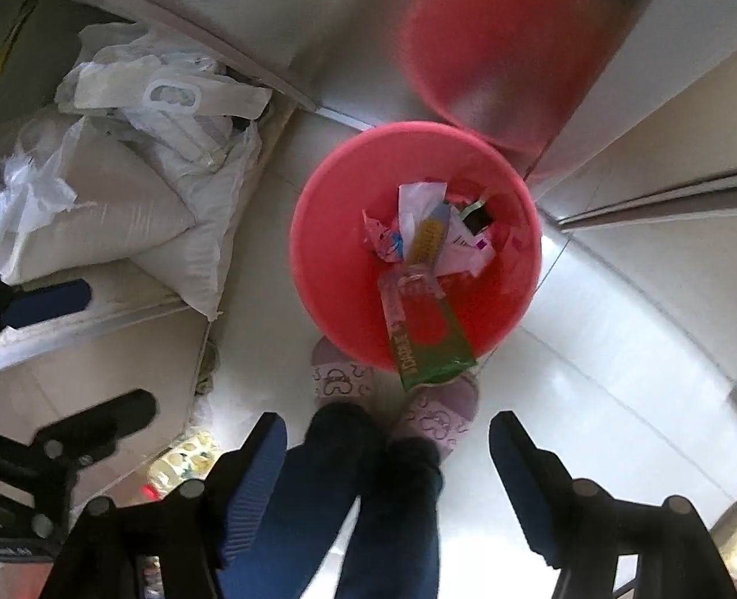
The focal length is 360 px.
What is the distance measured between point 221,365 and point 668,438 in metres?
0.852

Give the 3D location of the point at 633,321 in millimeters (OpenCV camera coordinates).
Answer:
(395, 26, 419)

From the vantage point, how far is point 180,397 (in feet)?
1.900

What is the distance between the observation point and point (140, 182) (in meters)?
0.335

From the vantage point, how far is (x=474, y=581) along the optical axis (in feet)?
1.856

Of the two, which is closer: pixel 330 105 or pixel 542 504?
pixel 542 504

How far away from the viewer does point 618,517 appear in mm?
57

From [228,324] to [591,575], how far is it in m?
0.636

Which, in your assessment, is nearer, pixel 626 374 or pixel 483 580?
pixel 626 374

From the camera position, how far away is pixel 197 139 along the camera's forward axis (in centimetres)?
34.0

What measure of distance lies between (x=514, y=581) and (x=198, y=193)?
931 millimetres

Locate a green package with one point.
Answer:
[433,348]

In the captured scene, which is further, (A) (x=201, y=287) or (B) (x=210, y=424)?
(B) (x=210, y=424)

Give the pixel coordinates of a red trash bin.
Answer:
(329, 232)

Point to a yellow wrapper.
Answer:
[429, 238]

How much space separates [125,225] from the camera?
0.324 m

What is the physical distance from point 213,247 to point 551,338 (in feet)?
1.575

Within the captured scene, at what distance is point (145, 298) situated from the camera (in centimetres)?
42.9

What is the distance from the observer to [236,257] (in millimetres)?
568

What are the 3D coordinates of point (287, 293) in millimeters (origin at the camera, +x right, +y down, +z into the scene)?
(-131, -11, 559)
